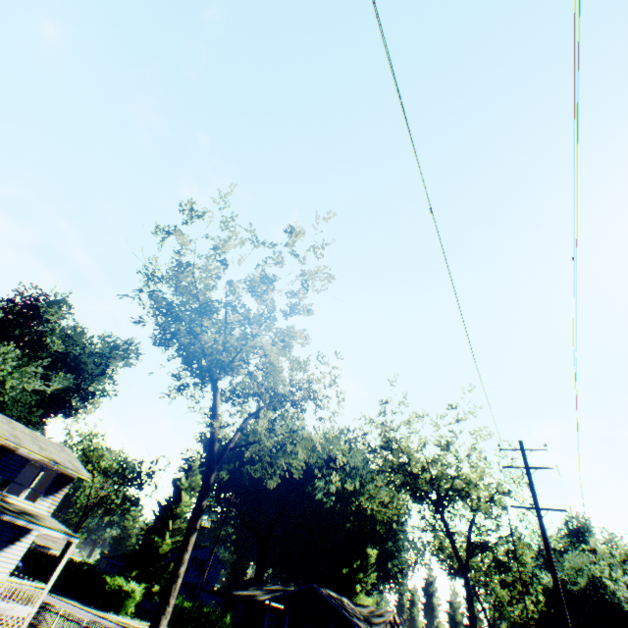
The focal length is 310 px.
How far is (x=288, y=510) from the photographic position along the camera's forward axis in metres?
57.0

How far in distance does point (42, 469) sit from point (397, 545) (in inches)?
2445

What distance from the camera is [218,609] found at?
30.3 meters

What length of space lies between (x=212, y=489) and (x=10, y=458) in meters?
54.6

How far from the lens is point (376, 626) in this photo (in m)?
32.7

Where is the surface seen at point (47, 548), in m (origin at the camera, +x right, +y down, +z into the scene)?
(-52.28, 45.93, 61.62)

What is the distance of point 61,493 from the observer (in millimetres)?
23531

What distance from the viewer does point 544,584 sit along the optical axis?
51812mm

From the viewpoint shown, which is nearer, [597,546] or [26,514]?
[26,514]

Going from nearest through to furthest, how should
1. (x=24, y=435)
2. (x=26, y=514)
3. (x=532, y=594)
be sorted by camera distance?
(x=26, y=514) < (x=24, y=435) < (x=532, y=594)

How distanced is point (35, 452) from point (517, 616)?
202 feet

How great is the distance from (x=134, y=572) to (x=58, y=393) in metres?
23.8

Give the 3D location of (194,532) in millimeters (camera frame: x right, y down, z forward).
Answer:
(-5630, 10310, 14828)

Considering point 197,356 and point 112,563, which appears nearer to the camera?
point 197,356

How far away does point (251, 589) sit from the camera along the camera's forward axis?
136 ft

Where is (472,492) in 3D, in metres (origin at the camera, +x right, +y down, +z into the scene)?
(16.75, 18.82, 33.19)

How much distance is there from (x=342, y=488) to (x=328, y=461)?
211 inches

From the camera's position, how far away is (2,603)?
16.5 meters

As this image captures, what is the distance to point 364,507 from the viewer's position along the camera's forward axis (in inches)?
2232

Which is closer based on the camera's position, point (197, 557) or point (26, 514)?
point (26, 514)

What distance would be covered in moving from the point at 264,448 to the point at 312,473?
4848 cm

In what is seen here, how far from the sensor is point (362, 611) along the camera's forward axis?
3616 centimetres

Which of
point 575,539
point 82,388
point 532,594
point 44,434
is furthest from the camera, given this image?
point 575,539
